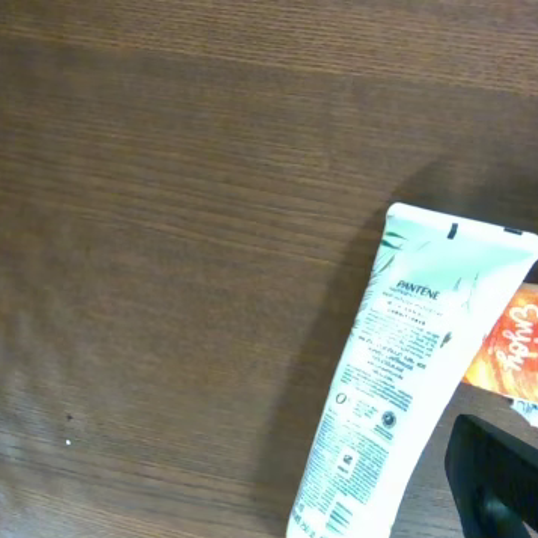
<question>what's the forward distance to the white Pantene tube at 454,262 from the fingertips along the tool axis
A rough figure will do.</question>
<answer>~5 in</answer>
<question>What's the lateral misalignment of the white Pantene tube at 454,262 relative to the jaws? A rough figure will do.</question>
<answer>5 in to the right</answer>
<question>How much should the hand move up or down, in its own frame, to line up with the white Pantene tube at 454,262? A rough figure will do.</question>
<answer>1 in down</answer>
